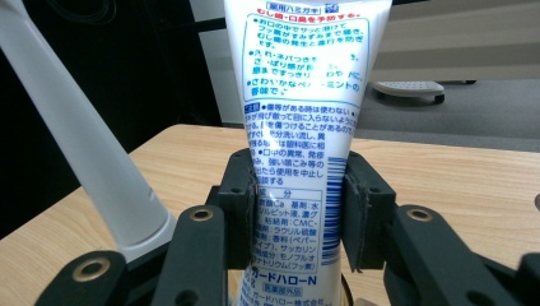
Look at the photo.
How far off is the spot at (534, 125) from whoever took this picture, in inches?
48.5 in.

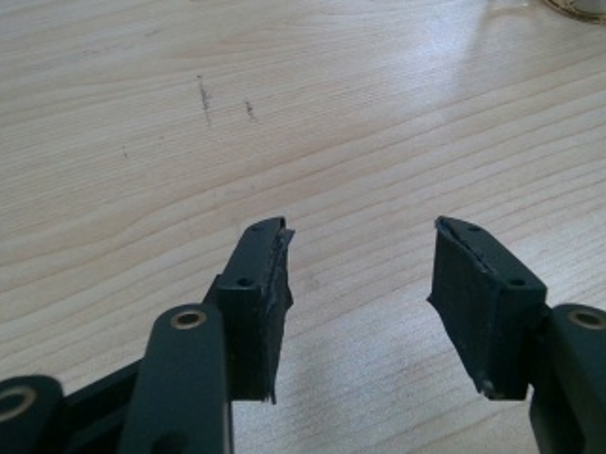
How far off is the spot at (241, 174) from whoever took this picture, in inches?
7.3 in.

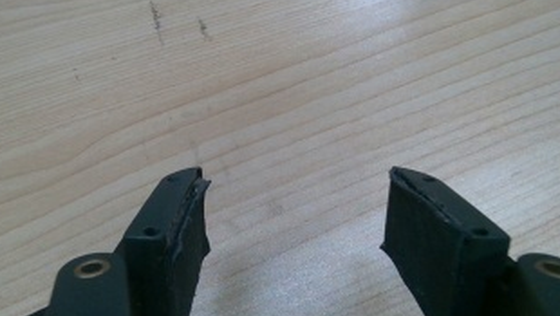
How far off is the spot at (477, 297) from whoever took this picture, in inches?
2.9 in.

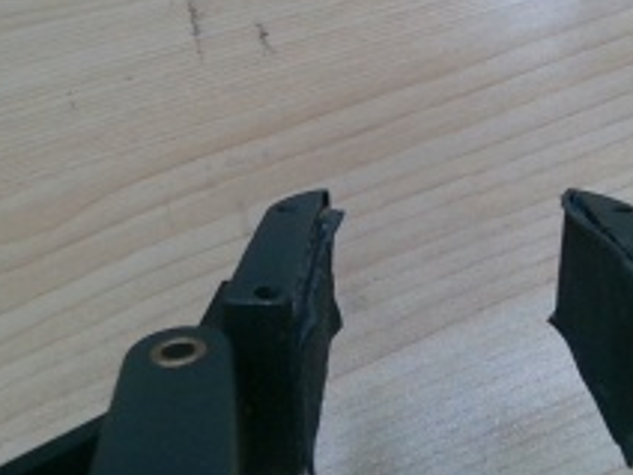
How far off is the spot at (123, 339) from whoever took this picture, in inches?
6.5 in.

